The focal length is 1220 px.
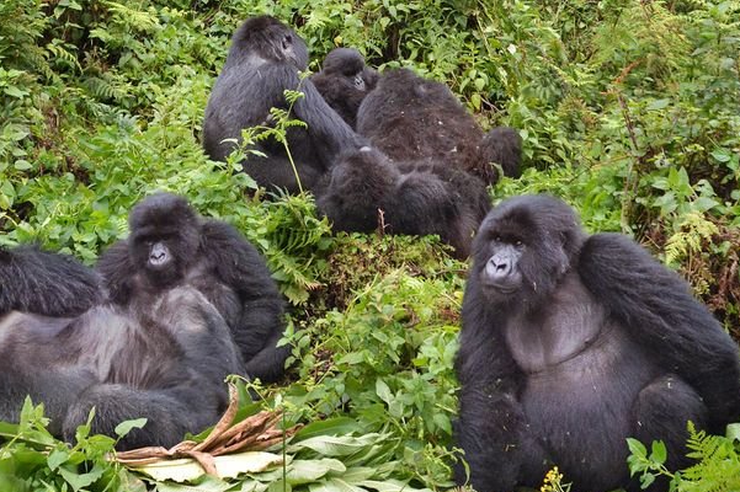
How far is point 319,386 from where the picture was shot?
4846mm

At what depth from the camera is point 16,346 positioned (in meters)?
5.09

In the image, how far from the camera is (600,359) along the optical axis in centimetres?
463

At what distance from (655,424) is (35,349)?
8.34ft

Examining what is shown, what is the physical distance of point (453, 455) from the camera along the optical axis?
14.7ft

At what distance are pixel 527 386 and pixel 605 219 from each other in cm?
165

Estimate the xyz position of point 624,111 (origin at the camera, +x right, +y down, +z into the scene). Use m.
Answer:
(1.30, -0.69, 6.26)

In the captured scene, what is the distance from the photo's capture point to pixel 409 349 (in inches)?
205

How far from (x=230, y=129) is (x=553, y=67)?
88.1 inches

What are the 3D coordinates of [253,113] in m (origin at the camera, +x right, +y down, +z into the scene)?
(-0.74, -0.84, 7.84)

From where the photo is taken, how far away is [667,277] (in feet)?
14.9

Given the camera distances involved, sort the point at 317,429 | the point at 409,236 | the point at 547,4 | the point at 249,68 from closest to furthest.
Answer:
1. the point at 317,429
2. the point at 409,236
3. the point at 249,68
4. the point at 547,4

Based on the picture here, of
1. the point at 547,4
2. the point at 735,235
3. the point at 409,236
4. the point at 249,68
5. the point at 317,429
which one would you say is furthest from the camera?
the point at 547,4

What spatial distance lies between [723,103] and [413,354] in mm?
2363

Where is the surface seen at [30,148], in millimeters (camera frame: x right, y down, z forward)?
(-2028, -582, 7395)

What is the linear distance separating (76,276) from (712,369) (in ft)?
9.00

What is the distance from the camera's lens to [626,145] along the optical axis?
20.8 feet

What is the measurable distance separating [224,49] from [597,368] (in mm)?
5422

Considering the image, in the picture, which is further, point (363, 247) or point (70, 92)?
point (70, 92)

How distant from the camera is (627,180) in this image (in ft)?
20.3

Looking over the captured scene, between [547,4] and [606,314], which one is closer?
[606,314]

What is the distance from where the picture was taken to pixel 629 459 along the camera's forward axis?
3945 mm

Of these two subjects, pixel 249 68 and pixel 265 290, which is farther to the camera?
pixel 249 68
